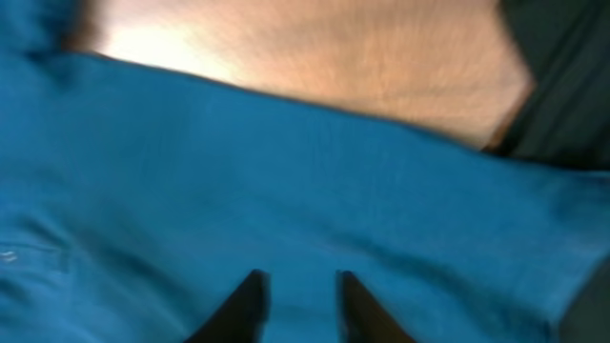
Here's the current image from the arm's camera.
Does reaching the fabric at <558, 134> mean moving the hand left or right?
Right
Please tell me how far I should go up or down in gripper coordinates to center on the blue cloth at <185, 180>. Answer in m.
0.066 m down
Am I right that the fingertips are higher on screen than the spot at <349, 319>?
Yes
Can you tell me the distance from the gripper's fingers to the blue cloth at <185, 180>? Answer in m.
0.243 m
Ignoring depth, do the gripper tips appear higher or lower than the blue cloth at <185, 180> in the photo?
Lower
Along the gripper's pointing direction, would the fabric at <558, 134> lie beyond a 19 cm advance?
No
